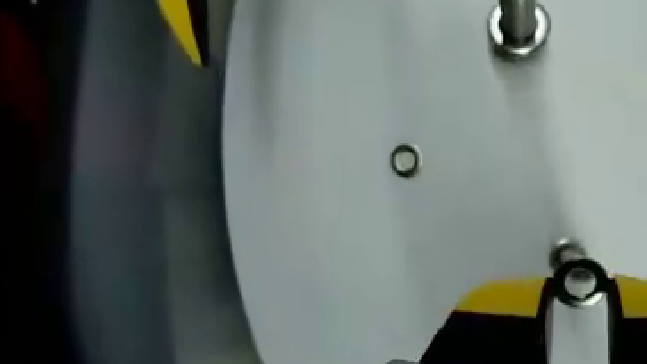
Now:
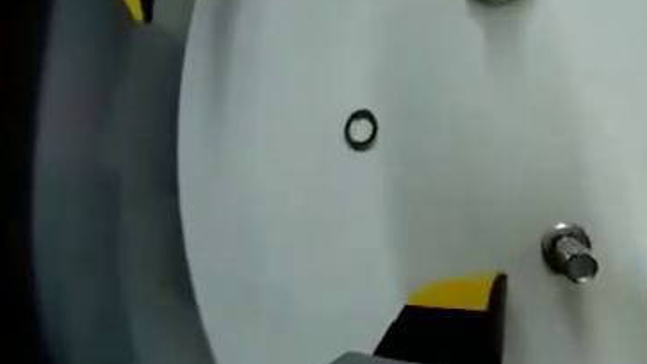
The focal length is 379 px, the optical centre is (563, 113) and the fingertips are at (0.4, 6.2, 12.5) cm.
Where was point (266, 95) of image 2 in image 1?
[311, 124]
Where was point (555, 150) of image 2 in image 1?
[561, 185]
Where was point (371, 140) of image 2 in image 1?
[413, 169]
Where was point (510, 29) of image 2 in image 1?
[527, 83]
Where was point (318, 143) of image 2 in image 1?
[363, 171]
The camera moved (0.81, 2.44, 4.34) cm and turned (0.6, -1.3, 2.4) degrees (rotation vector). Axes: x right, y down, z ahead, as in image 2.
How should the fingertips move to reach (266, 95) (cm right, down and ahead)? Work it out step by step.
Match in image 1: (311, 124)
Lens distortion: too large to triangulate
Estimated depth ≈ 15.4 cm
Right of the camera ≈ -15.6 cm
Down from the camera ≈ -1.0 cm
From the fingertips = (right, down, depth) - fingertips = (-15.6, -1.0, 15.4) - (0.4, 6.2, 12.5) = (-16.0, -7.2, 2.9) cm
Between the fingers? no
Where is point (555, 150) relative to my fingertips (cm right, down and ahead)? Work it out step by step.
Match in image 1: (561, 185)
Lens distortion: small
With the camera's turn undone = (561, 185) rotated by (-0.6, 1.3, -2.4) degrees = (573, 189)
Parallax in y = 189 - 150 = 39 px
Pixels from centre = 189 - 113 = 76 px
Depth = (focal length · move down - pixels from centre · move ahead) / parallax = (379 · 2.44 - 76 · 4.34) / 39 = (924.76 - 329.84) / 39 = 594.92 / 39 = 15.3 cm
Right of the camera = (x - centre x) · depth / focal length = (555 - 563) · 15.3 / 379 = -0.3 cm
Down from the camera = (y - centre y) · depth / focal length = (150 - 113) · 15.3 / 379 = 1.5 cm
From the fingertips = (right, down, depth) - fingertips = (-0.3, 1.5, 15.3) - (0.4, 6.2, 12.5) = (-0.7, -4.7, 2.8) cm
Between the fingers? no
